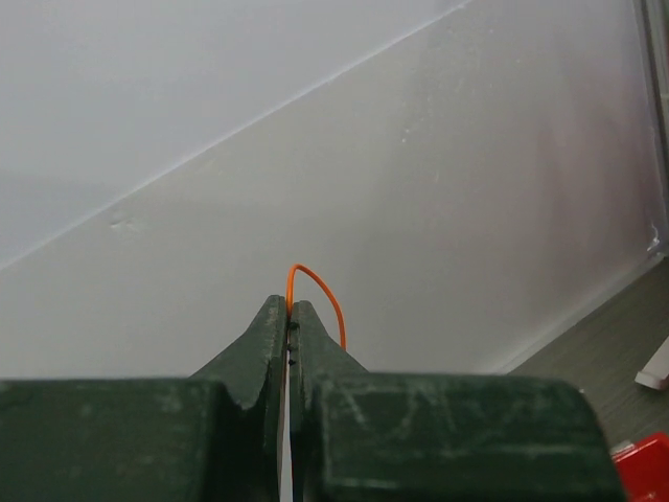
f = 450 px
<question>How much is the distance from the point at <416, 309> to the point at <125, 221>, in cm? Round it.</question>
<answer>It's about 46 cm.</answer>
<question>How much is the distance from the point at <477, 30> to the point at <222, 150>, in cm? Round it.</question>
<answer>It's about 40 cm.</answer>
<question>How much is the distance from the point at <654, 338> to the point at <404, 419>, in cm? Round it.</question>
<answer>It's about 90 cm.</answer>
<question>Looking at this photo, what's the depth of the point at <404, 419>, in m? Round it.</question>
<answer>0.03 m, roughly.</answer>
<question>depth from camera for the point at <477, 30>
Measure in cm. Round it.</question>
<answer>The point at <477, 30> sits about 66 cm away.</answer>
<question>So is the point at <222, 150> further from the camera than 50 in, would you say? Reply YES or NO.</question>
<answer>NO.</answer>
